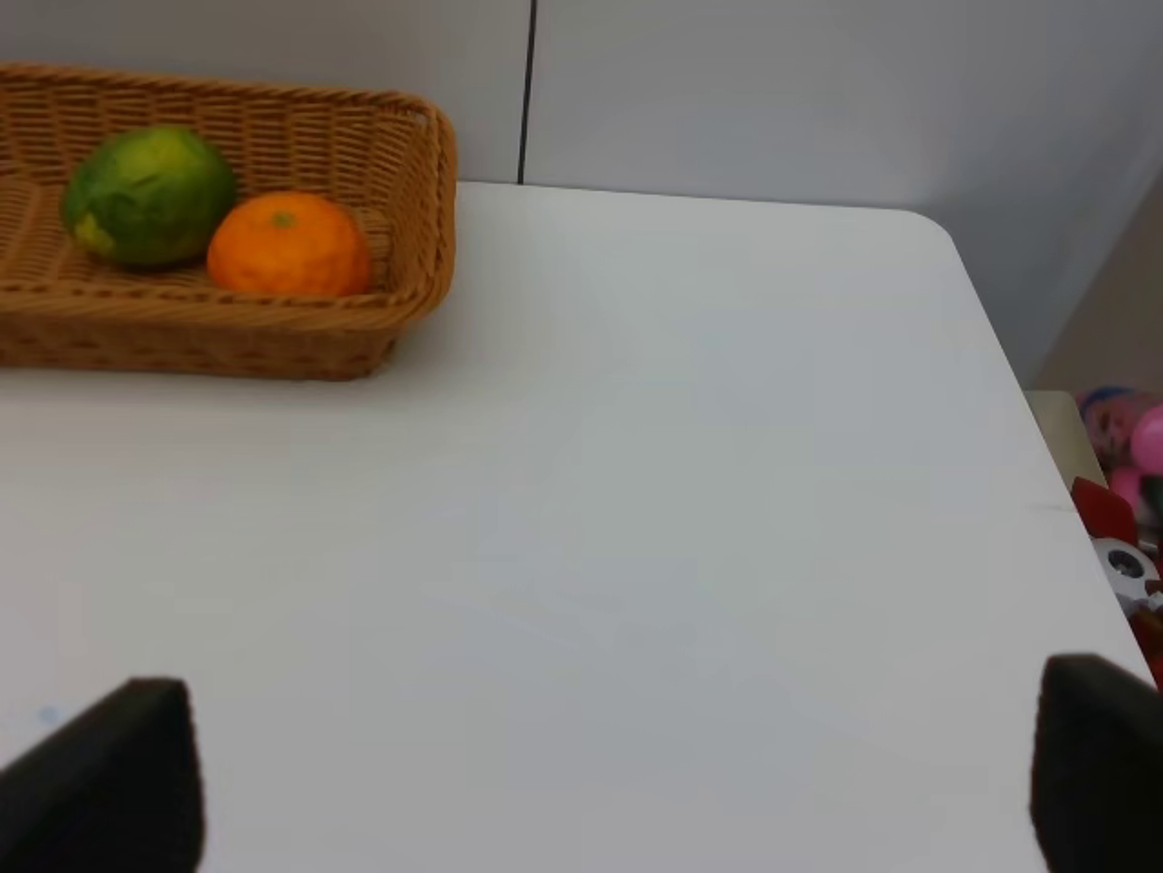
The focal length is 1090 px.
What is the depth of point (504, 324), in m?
0.598
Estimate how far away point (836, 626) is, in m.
0.473
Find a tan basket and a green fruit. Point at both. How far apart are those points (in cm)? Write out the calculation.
Tan basket: pixel (373, 150), depth ≈ 63.5 cm
Green fruit: pixel (148, 200), depth ≈ 52.9 cm
Offset in the image plane ≈ 10.3 cm
Depth offset = 63.5 − 52.9 = 10.6 cm
Straight-line distance = √(offset in the image plane² + depth offset²) = √(10.3² + 10.6²) = 14.8 cm
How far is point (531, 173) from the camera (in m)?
0.694
